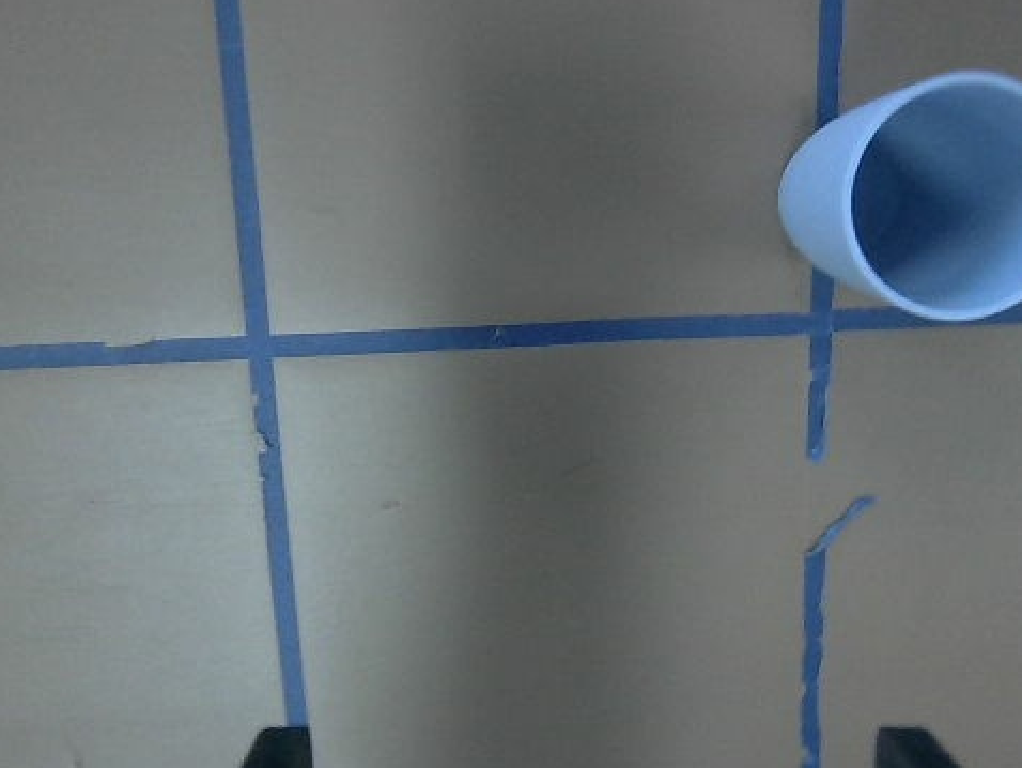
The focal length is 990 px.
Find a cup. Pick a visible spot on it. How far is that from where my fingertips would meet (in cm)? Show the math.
Where the fingertips would meet: pixel (586, 756), depth ≈ 16.0 cm
Cup: pixel (935, 200), depth ≈ 39.0 cm
Ahead = object depth - fingertip depth = 39.0 - 16.0 = 23.0 cm
Right of the fingertips ≈ 15.4 cm
Down from the fingertips ≈ -13.6 cm
Total distance = √(ahead² + right² + down²) = √(23.0² + 15.4² + (-13.6)²) = 30.8 cm
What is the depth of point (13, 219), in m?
0.403
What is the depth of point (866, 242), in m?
0.421
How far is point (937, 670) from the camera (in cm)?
46.7
